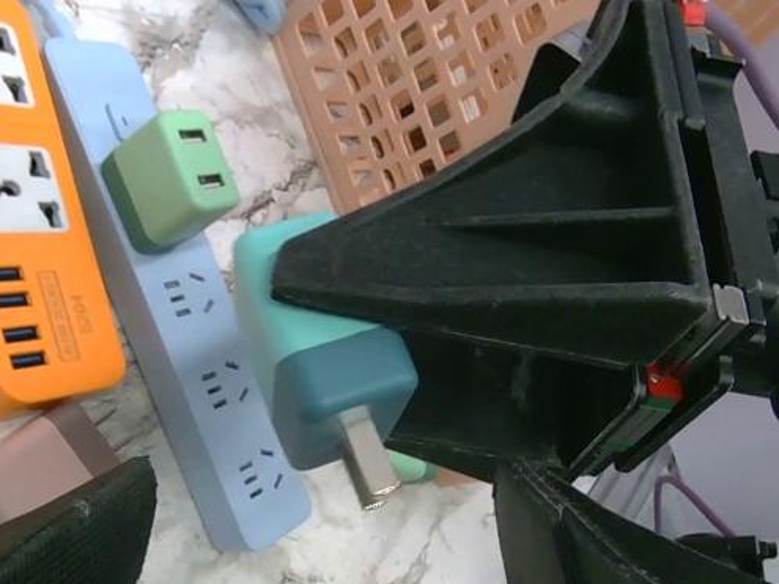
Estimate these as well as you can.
Q1. Turn this photo upside down. Is the blue power strip @ x=246, y=487 then to the left or right of the gripper?
A1. Right

Q2. After giving the photo a quarter turn to the right, is the gripper above or below the green plug @ x=167, y=172?
A2. Below

